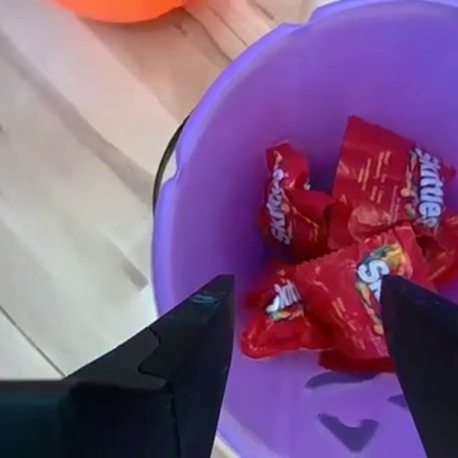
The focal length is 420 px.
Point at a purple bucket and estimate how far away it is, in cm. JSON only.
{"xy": [440, 69], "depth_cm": 17.0}
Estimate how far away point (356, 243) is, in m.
0.213
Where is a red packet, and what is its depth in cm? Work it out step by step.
Position in the image: (283, 331)
Edge pixels: (276, 271), (287, 350)
Span in pixels = √((287 - 276)² + (350 - 271)²) = 80 px
Real span ≈ 4.0 cm
Depth = focal length · real span / span in pixels = 420 · 4.0 / 80 = 21.0 cm
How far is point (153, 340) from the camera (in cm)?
6.9
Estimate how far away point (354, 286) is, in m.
0.210
